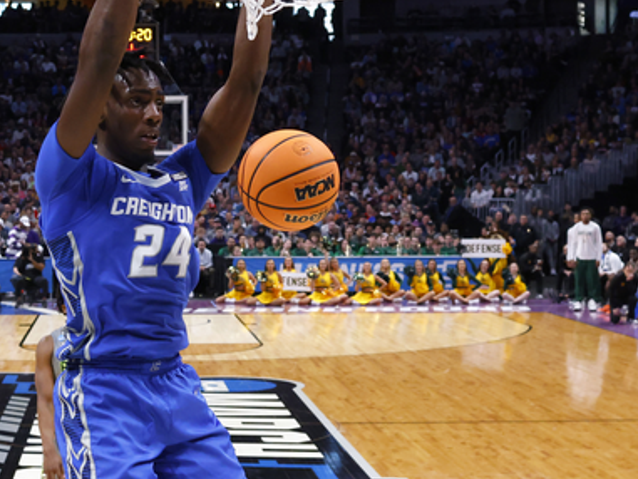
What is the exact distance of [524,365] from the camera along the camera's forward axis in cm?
1081

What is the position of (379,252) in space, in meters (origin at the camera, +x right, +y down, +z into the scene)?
(1.05, 0.22, 17.98)

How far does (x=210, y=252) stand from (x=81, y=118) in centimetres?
1509

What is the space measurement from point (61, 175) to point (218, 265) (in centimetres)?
1492

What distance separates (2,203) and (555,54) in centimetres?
1467

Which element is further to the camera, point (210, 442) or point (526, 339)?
point (526, 339)

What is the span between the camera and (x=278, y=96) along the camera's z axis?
26.7 meters

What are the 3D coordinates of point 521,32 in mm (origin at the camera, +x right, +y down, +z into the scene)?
(5465, -5579, 27775)

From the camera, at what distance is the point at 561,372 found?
10378 millimetres

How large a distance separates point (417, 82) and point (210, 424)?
24706 mm

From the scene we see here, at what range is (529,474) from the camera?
257 inches

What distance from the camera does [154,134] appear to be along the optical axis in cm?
301

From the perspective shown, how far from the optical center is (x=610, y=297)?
14.6 m

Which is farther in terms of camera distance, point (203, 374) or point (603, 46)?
point (603, 46)

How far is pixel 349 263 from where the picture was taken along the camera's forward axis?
57.9 ft

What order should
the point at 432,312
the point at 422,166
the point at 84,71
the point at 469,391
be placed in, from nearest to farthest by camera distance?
the point at 84,71
the point at 469,391
the point at 432,312
the point at 422,166

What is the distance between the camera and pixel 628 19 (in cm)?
2733

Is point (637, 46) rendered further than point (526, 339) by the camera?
Yes

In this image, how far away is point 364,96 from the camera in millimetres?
26783

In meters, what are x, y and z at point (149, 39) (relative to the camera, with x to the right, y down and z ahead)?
(-2.03, -2.40, 12.27)

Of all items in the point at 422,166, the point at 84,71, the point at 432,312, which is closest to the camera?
the point at 84,71

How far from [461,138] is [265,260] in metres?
9.38

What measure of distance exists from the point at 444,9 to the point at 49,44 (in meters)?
11.2
